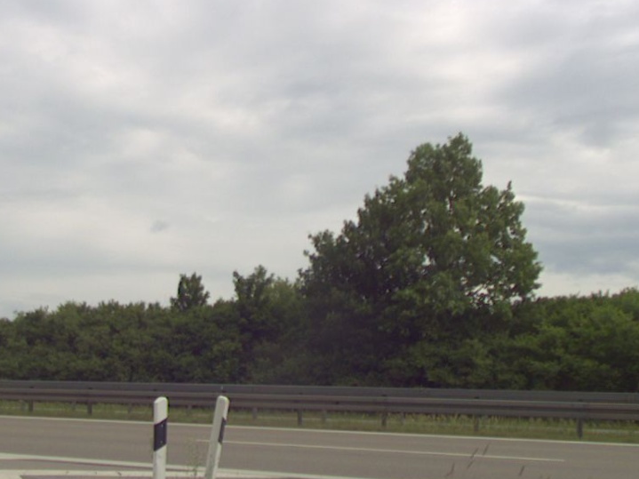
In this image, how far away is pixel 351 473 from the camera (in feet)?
36.9

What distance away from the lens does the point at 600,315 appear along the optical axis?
3812 centimetres

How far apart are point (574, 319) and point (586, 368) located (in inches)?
137

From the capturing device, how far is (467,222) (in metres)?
40.5

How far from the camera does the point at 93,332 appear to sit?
46.7 meters

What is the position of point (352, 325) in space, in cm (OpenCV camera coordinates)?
(152, 398, 4261)

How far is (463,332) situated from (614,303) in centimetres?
621

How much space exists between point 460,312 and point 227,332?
1168cm

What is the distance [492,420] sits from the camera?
21.5 m

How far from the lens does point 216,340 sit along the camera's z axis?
43583mm

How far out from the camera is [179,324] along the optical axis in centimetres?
4588

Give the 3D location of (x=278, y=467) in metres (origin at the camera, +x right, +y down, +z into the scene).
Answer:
(-0.55, 3.00, 11.93)

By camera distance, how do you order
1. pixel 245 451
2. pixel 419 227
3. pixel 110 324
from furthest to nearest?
pixel 110 324, pixel 419 227, pixel 245 451

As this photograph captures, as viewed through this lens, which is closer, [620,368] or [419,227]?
[620,368]

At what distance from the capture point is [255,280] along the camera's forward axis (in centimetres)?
4617

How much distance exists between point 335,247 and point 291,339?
4.86 meters

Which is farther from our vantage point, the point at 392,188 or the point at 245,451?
the point at 392,188

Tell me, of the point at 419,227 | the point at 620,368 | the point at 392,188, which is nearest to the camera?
the point at 620,368

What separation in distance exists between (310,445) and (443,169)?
2779cm

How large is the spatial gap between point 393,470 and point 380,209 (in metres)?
30.1

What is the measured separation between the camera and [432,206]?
4068 cm

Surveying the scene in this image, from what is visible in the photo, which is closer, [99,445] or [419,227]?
[99,445]

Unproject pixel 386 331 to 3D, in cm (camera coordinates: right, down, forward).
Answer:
(286, 393, 3986)
